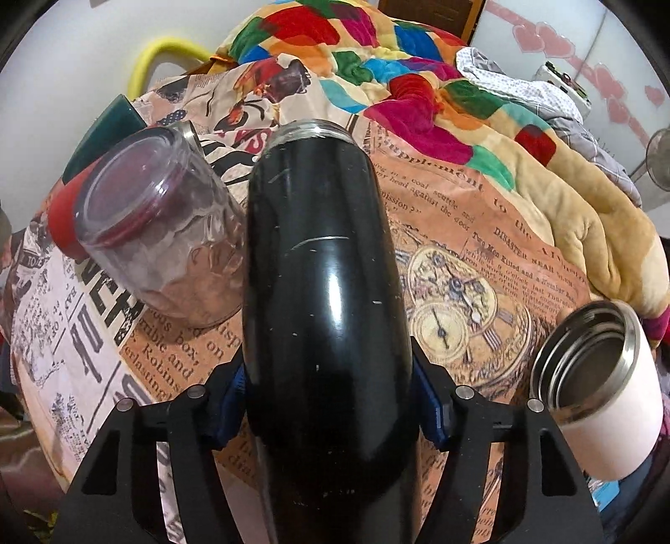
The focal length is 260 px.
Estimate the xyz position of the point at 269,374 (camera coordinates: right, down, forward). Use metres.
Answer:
(-0.017, 0.029, 0.073)

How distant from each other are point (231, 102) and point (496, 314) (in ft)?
1.447

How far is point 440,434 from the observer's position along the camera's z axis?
0.061 metres

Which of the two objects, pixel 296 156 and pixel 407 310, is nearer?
pixel 296 156

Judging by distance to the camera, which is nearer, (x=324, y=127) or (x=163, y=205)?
(x=163, y=205)

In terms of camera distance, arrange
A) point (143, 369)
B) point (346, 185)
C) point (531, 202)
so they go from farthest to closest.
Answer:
1. point (531, 202)
2. point (143, 369)
3. point (346, 185)

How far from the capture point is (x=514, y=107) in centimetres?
34.1

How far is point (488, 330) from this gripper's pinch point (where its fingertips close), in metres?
0.096

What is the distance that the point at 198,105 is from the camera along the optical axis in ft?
1.278

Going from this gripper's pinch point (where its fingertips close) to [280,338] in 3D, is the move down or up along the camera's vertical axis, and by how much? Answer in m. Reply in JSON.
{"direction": "up", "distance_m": 0.019}

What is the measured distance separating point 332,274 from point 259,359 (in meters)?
0.035

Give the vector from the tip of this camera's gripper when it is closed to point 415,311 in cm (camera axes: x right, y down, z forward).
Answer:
(4.7, -1.8, 0.6)

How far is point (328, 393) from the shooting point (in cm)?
6.6

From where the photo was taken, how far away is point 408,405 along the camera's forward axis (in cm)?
7.3

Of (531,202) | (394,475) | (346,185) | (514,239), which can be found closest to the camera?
(394,475)

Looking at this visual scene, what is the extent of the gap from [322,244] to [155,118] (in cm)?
54.9

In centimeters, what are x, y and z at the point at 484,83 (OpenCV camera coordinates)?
(38.8, -47.8, 41.1)

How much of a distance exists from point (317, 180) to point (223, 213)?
0.129ft

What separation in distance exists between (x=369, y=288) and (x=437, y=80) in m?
0.543

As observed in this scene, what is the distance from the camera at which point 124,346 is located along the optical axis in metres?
0.123

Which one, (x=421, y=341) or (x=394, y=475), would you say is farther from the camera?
(x=421, y=341)

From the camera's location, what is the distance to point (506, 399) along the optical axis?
11.6cm

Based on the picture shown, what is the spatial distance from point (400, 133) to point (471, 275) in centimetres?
24.6

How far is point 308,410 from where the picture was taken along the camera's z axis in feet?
0.212

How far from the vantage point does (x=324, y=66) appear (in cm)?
35.6

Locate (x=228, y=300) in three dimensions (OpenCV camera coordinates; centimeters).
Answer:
(-4.8, 1.1, 12.1)

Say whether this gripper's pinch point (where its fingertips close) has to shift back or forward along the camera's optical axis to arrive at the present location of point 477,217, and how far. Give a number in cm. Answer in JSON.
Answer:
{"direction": "forward", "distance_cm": 12.6}
